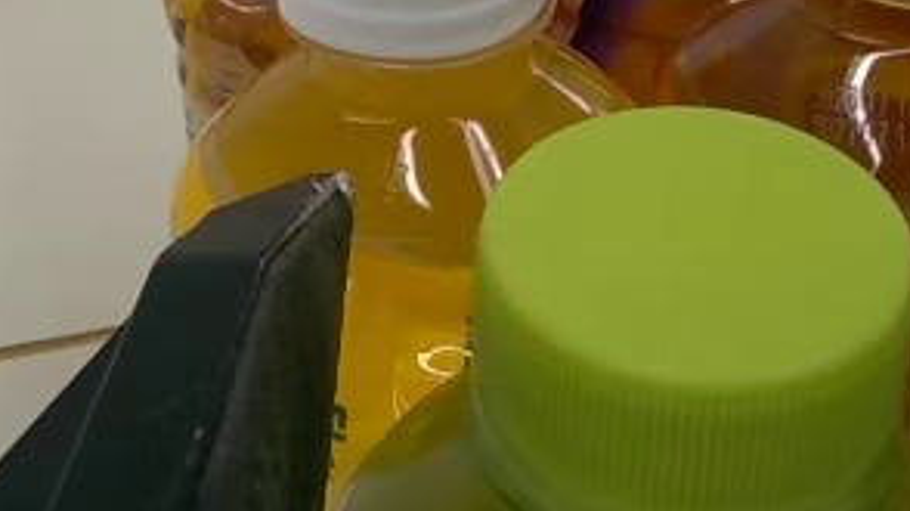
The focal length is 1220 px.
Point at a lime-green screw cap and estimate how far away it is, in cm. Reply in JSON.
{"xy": [694, 270], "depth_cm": 7.6}
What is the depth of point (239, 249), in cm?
8.5
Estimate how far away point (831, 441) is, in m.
0.072
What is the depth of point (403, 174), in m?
0.133
